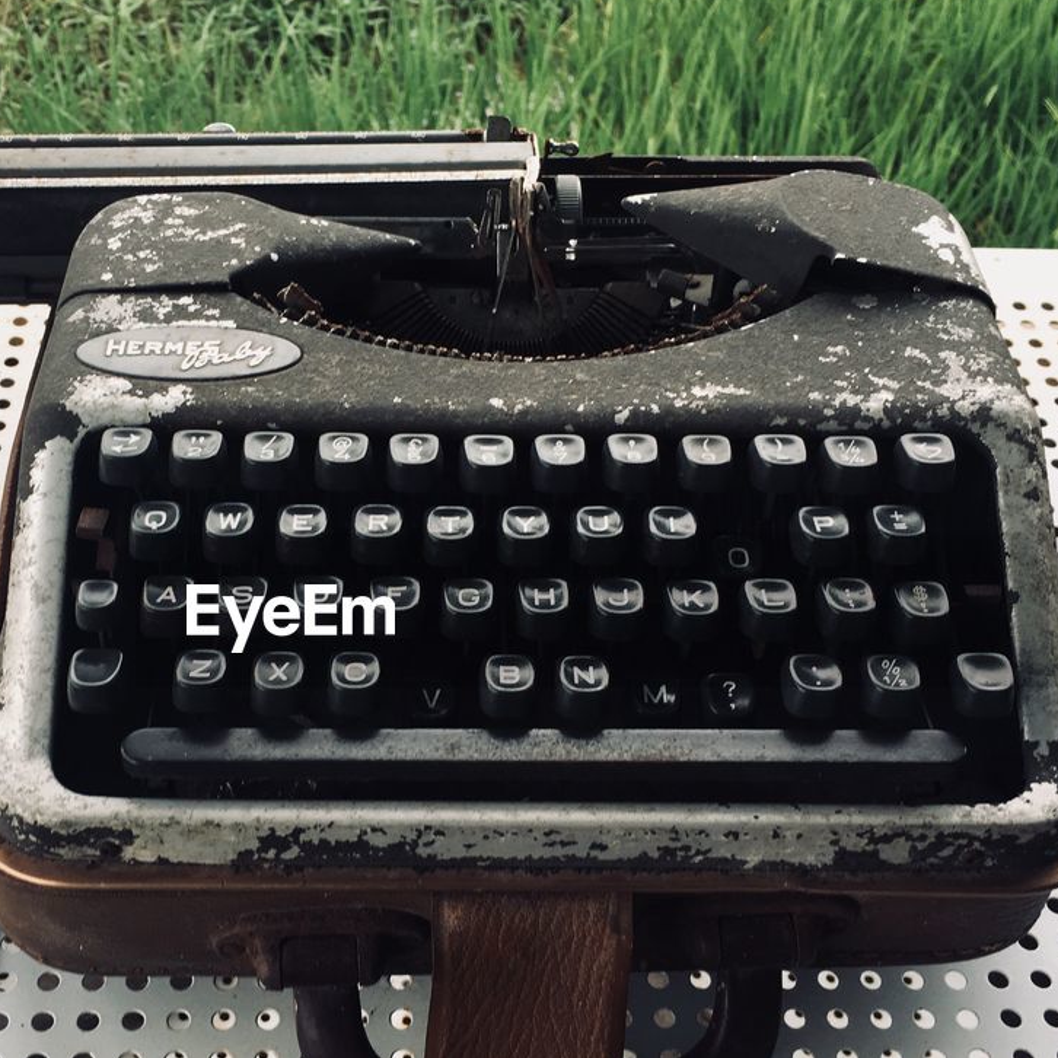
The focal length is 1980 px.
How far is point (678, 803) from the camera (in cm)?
48.7
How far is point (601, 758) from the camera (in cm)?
48.6
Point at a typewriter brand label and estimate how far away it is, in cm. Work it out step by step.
Pixel: (188, 354)
Endpoints: (77, 354), (300, 354)
Apparent span = 300 - 77 = 223 px
Actual span ≈ 5.9 cm
Distance = focal length * actual span / apparent span = 1980 * 5.9 / 223 = 52.4 cm
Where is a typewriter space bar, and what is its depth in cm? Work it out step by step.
Pixel: (548, 757)
Endpoints: (123, 749), (959, 757)
Apparent span = sqrt((959 - 123)^2 + (757 - 749)^2) = 836 px
Actual span ≈ 20.5 cm
Distance = focal length * actual span / apparent span = 1980 * 20.5 / 836 = 48.6 cm
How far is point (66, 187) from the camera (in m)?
0.579
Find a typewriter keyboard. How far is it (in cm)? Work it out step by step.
Pixel: (539, 615)
Endpoints: (69, 608), (1001, 622)
Apparent span = sqrt((1001 - 69)^2 + (622 - 608)^2) = 932 px
Actual span ≈ 23.5 cm
Distance = focal length * actual span / apparent span = 1980 * 23.5 / 932 = 49.9 cm
